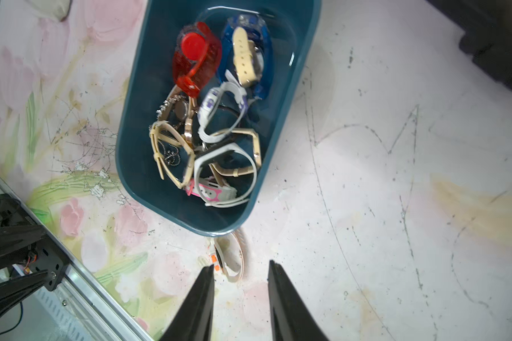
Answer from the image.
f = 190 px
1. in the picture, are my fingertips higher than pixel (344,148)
no
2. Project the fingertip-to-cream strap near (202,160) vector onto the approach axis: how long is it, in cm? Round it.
12 centimetres
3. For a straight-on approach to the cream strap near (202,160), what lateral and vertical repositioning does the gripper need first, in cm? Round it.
left: 4 centimetres, up: 1 centimetre
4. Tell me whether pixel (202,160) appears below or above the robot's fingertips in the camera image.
above
